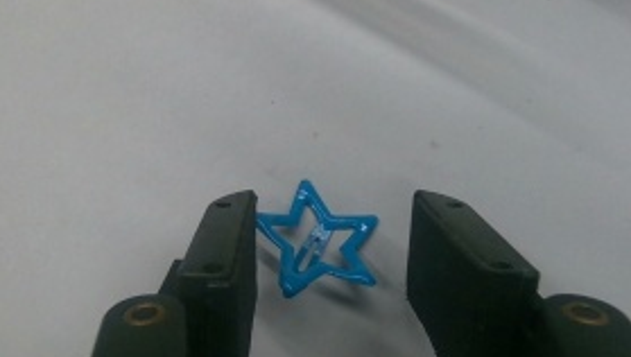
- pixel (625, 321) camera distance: 2.6 in
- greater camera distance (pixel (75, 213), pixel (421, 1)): Pixel (421, 1)
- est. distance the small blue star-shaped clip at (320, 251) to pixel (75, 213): 2.4 in
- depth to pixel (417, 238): 3.6 in
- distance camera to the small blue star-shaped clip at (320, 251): 4.5 in
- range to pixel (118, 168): 4.7 in
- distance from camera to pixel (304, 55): 5.2 in
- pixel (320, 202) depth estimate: 4.7 in
